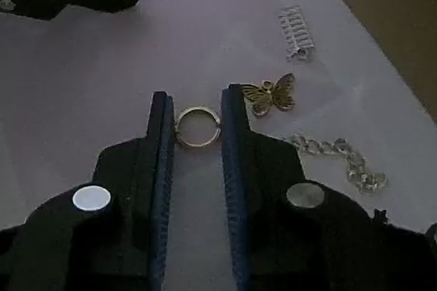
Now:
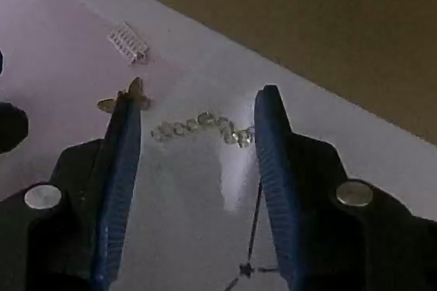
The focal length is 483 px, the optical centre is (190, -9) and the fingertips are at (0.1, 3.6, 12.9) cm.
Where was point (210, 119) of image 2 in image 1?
[345, 150]
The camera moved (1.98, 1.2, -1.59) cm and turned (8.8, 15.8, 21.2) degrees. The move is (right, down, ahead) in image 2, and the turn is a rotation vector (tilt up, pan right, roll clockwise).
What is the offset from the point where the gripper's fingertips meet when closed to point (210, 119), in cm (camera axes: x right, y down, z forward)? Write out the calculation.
Match in image 1: (345, 150)
Lens distortion: too large to triangulate
Depth ≈ 14.3 cm
Right of the camera = (x - centre x) · depth / focal length = (210 - 190) · 14.3 / 483 = 0.6 cm
Down from the camera = (y - centre y) · depth / focal length = (119 - (-9)) · 14.3 / 483 = 3.8 cm
From the fingertips = (right, down, depth) - fingertips = (0.6, 3.8, 14.3) - (0.1, 3.6, 12.9) = (0.5, 0.2, 1.4) cm
Between the fingers? maybe
